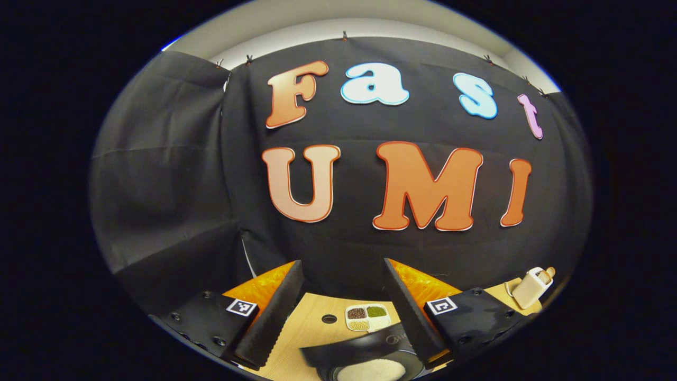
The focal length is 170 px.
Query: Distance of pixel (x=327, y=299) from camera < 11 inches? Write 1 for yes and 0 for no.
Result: 0
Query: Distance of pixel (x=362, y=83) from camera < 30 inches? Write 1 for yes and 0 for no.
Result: 1
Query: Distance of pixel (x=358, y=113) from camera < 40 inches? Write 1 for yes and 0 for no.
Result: 1
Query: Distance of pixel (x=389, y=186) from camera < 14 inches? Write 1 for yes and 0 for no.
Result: 0
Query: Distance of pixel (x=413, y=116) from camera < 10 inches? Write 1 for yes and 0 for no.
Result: 0
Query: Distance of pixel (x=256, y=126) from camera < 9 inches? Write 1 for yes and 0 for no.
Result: 0
